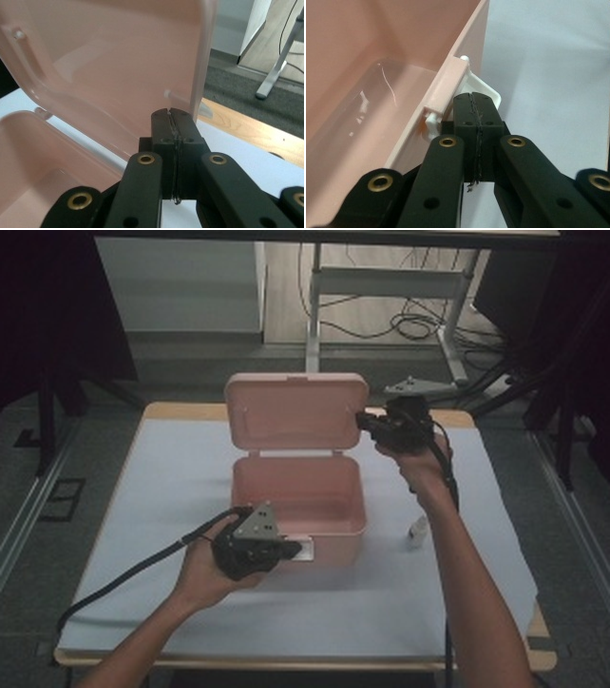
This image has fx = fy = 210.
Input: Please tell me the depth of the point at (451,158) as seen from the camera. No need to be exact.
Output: Its depth is about 67 millimeters.
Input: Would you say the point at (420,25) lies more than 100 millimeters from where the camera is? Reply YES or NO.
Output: YES
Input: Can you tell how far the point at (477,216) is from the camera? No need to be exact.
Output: It's 179 millimeters away.
